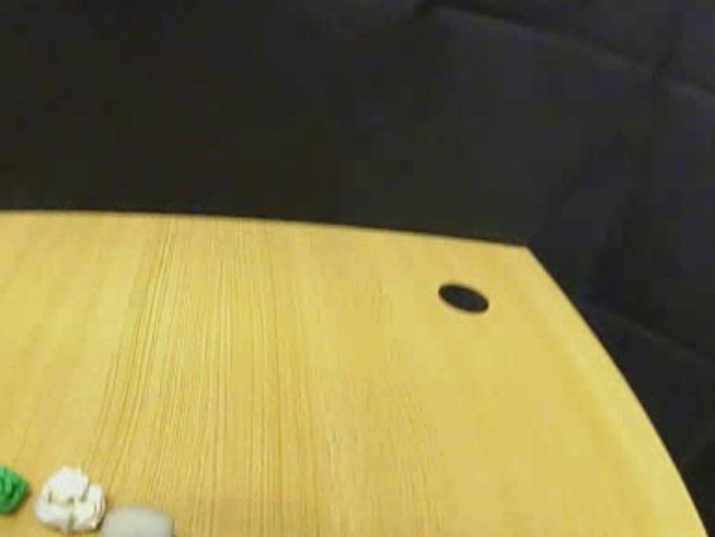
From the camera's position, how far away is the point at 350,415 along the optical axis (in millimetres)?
368

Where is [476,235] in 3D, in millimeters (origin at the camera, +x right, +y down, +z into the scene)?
(133, -44, 650)

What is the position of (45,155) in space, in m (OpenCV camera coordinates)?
(-0.291, -0.136, 0.515)

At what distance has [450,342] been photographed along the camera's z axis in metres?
0.468

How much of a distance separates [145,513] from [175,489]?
1.93 inches

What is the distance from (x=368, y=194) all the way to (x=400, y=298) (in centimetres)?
14.3

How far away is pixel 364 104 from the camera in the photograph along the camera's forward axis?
541 millimetres

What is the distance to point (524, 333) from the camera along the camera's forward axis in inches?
19.90

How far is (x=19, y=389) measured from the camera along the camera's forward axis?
1.051 ft

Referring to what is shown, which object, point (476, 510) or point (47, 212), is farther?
point (47, 212)

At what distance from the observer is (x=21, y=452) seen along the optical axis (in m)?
0.271

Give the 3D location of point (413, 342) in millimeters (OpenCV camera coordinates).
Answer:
(44, 63, 460)

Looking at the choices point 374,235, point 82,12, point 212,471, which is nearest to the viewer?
point 212,471

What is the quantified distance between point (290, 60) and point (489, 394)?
0.348 m

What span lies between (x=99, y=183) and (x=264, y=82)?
200 mm

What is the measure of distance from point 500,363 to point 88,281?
0.341 m

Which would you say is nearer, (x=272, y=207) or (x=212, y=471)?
(x=212, y=471)

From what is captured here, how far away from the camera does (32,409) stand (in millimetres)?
307

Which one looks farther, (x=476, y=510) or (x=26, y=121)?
(x=26, y=121)

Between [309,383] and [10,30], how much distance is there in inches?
16.73

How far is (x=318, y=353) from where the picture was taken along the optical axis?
1.386 ft

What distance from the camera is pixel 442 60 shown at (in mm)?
521

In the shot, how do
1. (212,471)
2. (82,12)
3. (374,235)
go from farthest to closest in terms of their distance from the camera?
(374,235) > (82,12) > (212,471)
